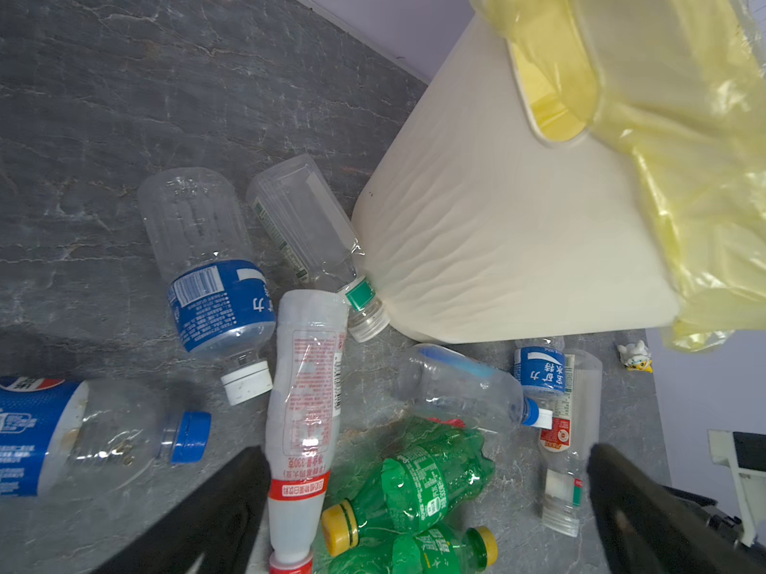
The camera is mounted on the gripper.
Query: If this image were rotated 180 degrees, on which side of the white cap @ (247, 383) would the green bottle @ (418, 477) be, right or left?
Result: left
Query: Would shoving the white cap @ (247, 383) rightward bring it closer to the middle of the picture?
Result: yes
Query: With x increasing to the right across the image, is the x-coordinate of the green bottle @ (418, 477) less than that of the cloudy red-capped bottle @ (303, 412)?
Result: no
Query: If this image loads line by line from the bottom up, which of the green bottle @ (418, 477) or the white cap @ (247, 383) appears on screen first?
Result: the green bottle
